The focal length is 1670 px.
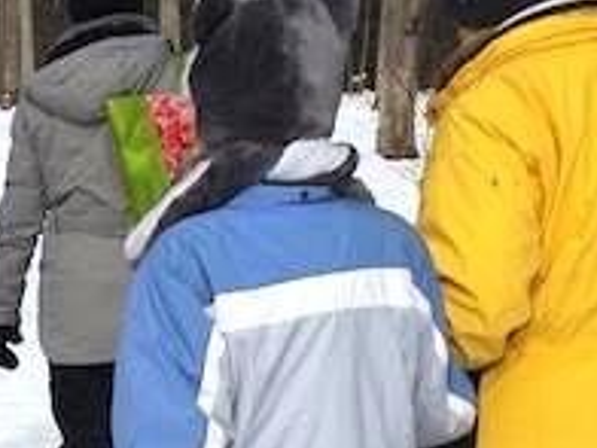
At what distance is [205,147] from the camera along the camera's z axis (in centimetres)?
283

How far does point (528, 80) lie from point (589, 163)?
17 cm

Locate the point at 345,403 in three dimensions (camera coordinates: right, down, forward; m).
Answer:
(0.07, 0.29, 2.75)

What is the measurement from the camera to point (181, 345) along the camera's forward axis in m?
2.66

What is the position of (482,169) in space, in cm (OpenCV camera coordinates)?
(30, -9, 297)

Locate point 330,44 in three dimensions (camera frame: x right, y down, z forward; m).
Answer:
(0.05, -0.30, 2.87)

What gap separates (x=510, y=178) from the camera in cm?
296

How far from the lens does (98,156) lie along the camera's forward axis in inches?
180

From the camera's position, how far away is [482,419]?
3.08 metres

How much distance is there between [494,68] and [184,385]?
836 millimetres

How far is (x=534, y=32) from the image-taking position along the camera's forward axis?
10.0 ft

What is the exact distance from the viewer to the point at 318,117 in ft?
9.16

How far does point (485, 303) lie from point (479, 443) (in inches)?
12.0

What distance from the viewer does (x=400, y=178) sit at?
17.5 metres

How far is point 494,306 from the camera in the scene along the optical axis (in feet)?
9.61
